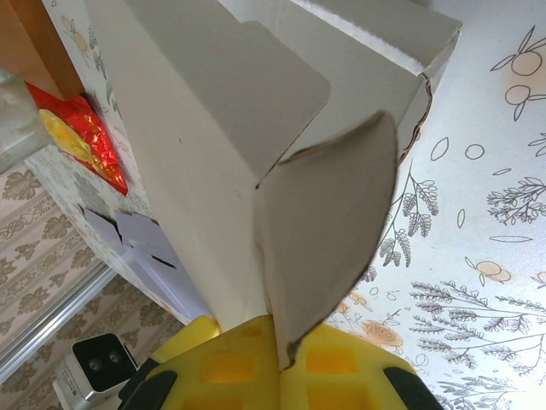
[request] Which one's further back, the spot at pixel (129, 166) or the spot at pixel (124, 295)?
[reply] Probably the spot at pixel (124, 295).
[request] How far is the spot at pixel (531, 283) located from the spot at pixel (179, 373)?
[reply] roughly 14.6 cm
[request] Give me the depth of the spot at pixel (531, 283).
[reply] The camera is 13.8 cm from the spot at pixel (531, 283).
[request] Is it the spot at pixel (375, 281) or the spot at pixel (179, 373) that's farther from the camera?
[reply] The spot at pixel (375, 281) lies farther out.
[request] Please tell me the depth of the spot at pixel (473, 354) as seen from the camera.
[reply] About 19.7 cm.
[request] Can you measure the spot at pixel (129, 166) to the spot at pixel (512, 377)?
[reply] Best guess: 32.2 cm.
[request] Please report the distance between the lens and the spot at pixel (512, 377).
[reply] That's 18.9 cm.
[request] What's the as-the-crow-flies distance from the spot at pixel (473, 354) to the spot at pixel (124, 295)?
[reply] I'd say 86.1 cm.
